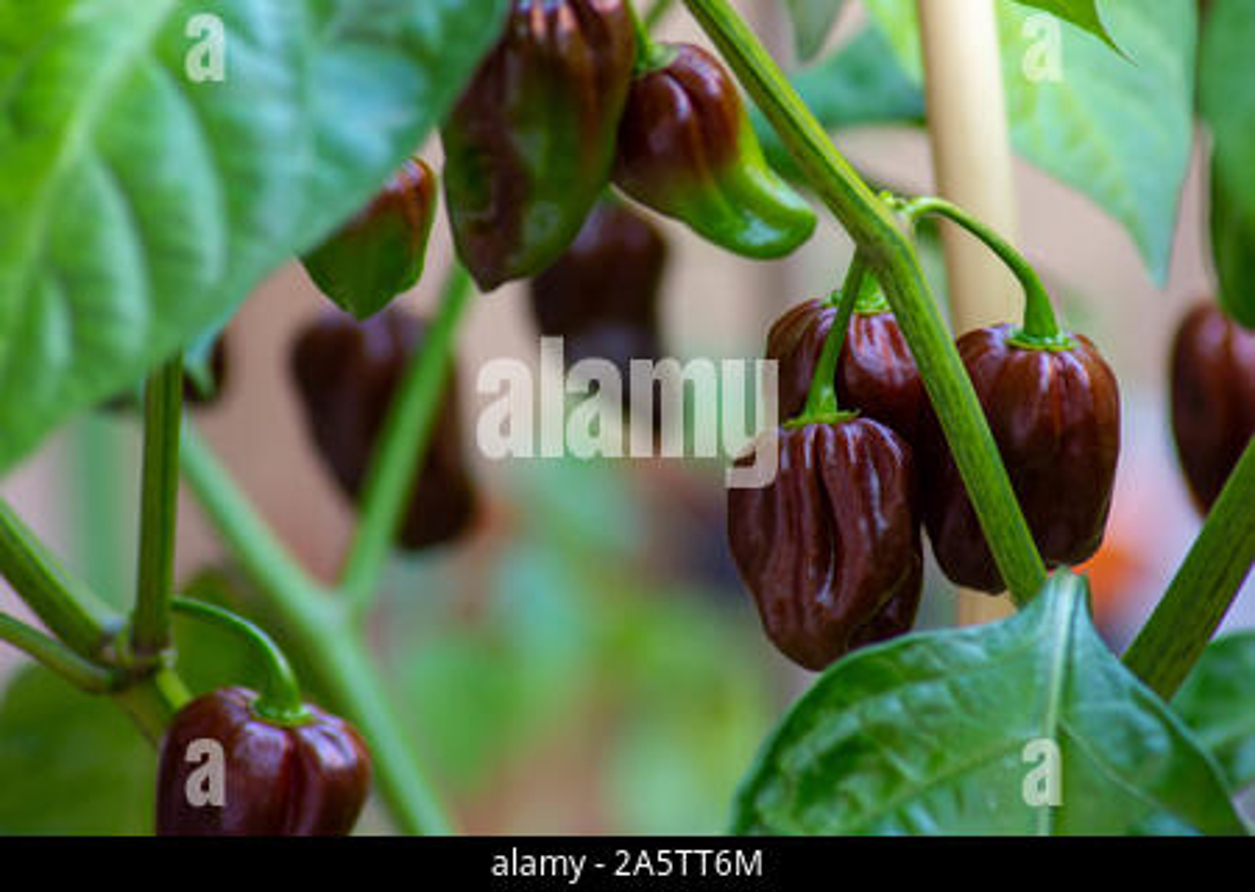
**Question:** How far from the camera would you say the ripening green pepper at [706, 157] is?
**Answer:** about 47.9 cm

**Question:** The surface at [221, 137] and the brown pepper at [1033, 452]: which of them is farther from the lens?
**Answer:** the brown pepper at [1033, 452]

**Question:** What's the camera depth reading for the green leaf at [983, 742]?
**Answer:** about 46.4 cm

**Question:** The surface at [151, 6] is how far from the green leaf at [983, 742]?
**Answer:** about 19.3 cm

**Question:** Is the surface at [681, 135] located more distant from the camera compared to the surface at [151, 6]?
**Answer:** yes

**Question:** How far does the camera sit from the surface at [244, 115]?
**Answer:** about 39.3 cm

